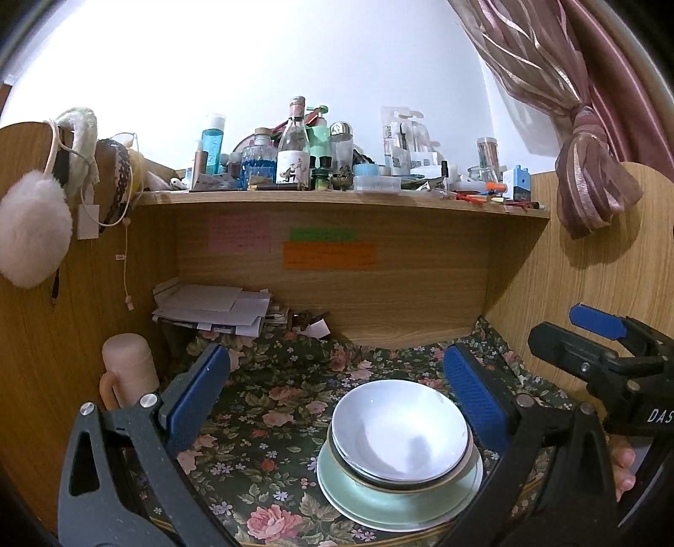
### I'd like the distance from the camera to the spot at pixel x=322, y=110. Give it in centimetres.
46.1

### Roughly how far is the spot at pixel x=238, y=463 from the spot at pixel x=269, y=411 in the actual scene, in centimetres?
12.8

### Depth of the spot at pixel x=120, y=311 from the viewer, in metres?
0.302

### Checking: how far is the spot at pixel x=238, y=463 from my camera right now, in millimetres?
241

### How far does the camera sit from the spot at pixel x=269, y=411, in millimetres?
368

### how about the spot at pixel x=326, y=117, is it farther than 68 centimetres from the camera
No.

